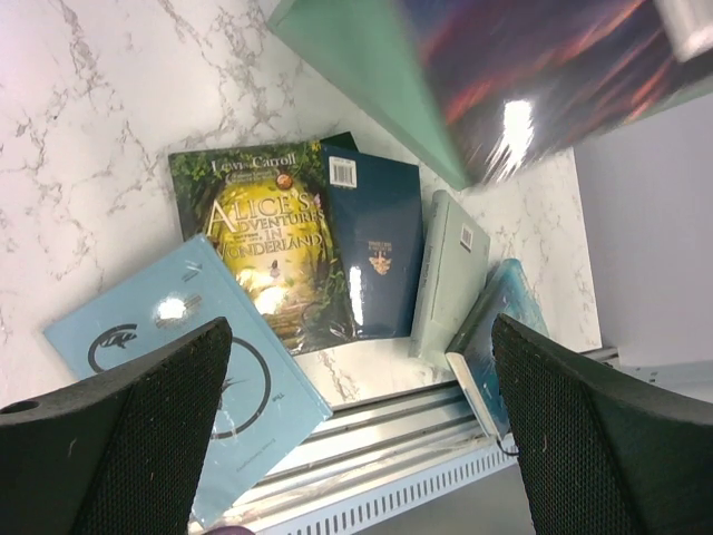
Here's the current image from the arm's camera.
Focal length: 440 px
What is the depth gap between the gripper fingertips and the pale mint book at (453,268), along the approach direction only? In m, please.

about 0.28 m

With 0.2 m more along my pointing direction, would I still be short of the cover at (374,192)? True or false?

true

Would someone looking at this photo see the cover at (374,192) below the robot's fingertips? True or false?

false

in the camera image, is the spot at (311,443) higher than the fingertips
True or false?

false

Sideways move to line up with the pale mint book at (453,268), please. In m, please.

0.12 m to the right

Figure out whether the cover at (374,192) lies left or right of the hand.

right

